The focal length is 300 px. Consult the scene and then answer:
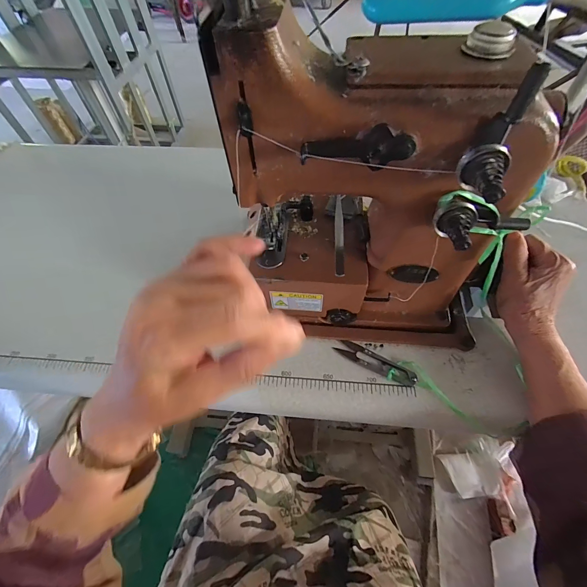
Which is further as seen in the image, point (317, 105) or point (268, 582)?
point (268, 582)

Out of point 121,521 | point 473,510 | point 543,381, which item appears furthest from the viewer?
point 473,510

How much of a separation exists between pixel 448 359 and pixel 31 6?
105.09 inches

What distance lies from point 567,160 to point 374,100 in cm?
57.1

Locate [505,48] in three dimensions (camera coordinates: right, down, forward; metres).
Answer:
(0.141, -0.162, 0.199)

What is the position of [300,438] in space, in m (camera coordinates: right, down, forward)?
(0.023, 0.453, 0.940)

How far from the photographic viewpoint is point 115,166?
3.155 feet

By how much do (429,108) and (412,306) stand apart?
0.771 feet

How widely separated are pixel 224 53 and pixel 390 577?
2.159 ft

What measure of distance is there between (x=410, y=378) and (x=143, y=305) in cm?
31.0

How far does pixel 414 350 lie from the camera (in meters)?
0.379

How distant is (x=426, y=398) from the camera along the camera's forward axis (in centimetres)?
34.7

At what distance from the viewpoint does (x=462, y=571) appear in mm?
805

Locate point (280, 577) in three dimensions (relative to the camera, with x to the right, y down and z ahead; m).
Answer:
(-0.020, 0.422, 0.447)

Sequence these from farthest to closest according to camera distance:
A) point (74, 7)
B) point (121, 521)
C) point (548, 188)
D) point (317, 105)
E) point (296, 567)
point (74, 7) > point (548, 188) > point (296, 567) > point (121, 521) > point (317, 105)

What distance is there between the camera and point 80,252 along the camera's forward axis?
0.947 metres

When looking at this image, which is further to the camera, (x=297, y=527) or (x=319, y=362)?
(x=297, y=527)

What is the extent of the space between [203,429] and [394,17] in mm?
1038

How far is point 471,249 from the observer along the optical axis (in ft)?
0.964

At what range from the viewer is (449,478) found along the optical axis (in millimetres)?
900

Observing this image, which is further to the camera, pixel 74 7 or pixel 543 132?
pixel 74 7

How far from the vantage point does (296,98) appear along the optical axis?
0.205 metres

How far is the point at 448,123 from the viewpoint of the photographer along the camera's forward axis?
0.669 feet
